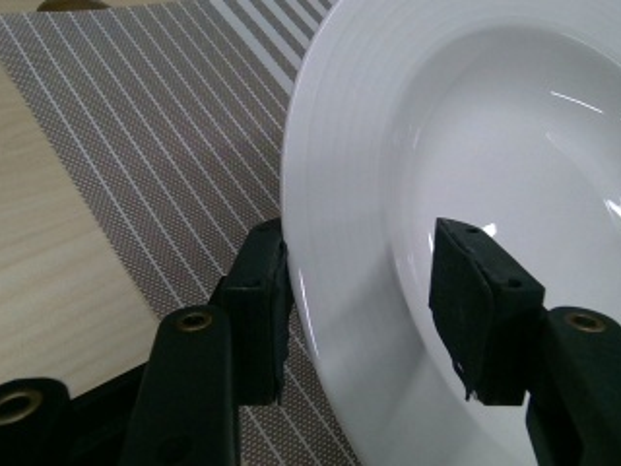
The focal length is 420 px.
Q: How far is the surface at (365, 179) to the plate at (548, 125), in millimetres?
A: 112 mm
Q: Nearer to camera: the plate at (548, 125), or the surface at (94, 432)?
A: the surface at (94, 432)
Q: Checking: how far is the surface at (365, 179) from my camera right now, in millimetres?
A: 99 mm
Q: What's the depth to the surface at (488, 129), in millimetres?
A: 158 mm
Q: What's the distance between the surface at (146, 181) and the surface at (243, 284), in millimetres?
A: 181 mm
